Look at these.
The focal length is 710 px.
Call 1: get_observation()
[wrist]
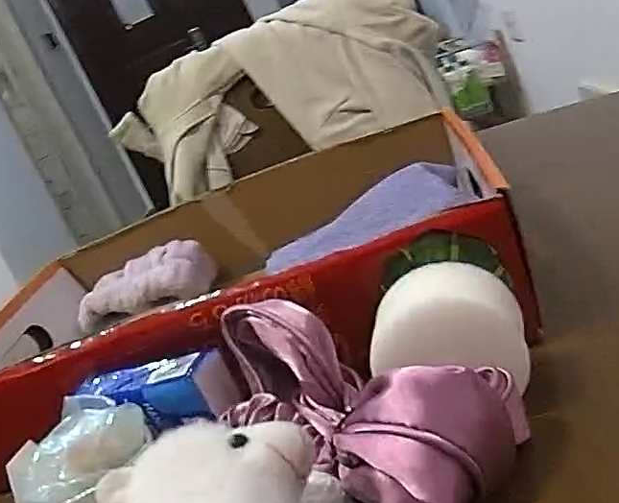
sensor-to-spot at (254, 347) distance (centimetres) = 28.6
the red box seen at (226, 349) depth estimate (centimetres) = 30.6
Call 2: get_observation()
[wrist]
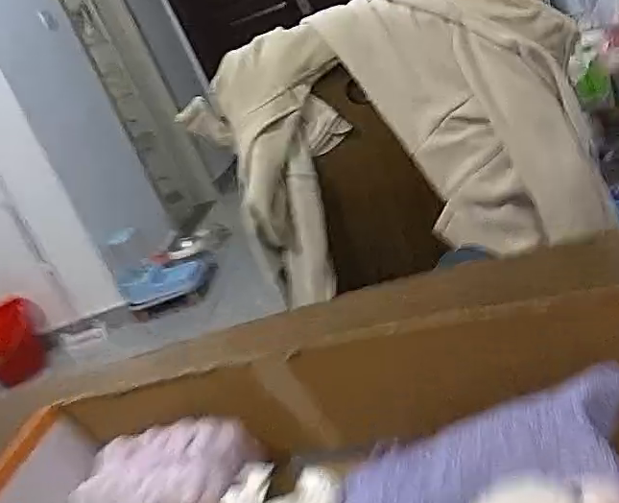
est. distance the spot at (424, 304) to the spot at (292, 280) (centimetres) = 58.6
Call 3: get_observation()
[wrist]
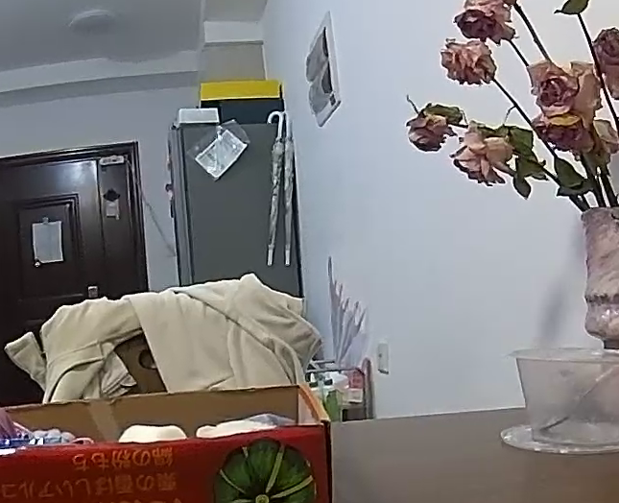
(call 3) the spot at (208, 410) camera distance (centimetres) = 61.2
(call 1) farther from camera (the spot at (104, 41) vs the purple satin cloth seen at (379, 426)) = spot at (104, 41)
